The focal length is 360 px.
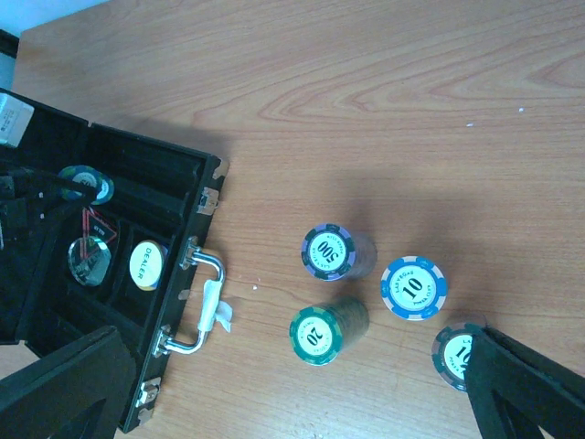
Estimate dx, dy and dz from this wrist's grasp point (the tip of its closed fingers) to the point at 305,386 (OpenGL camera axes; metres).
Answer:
(0.010, -0.115, -0.221)

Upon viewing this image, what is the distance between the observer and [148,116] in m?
0.447

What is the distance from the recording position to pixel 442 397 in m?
0.269

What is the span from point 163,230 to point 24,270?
0.196 metres

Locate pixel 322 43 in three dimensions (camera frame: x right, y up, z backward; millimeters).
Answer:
(29, 172, -350)

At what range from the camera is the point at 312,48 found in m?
0.354

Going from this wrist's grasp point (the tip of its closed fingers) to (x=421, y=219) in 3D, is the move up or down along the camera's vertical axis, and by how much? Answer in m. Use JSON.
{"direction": "up", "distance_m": 0.033}

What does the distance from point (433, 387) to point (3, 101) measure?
1.383 feet

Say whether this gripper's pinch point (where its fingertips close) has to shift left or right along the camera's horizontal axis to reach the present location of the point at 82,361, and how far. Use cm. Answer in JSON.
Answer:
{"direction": "left", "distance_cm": 4.5}

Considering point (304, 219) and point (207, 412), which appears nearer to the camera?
point (304, 219)

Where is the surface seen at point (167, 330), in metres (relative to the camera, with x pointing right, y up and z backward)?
(-0.129, -0.115, -0.367)

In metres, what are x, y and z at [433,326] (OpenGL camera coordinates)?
(0.110, -0.084, -0.278)

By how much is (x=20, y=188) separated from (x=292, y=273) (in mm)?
254

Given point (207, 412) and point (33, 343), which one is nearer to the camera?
point (207, 412)

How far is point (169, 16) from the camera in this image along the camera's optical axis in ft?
1.481

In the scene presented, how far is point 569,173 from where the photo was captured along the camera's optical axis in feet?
0.821

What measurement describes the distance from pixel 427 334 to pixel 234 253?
0.195 metres

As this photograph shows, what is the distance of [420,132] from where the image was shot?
299 millimetres

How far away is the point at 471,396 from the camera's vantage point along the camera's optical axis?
9.0 centimetres

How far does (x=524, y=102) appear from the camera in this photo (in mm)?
267

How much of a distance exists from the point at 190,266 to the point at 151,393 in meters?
0.137

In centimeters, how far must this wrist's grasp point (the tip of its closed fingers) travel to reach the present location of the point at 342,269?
15.2

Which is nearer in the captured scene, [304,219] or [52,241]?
[304,219]

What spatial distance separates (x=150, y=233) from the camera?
1.276ft

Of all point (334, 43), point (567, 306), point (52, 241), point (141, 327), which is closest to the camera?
point (567, 306)

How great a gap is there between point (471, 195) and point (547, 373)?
234 millimetres

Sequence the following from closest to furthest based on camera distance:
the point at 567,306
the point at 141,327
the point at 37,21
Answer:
the point at 567,306 → the point at 141,327 → the point at 37,21
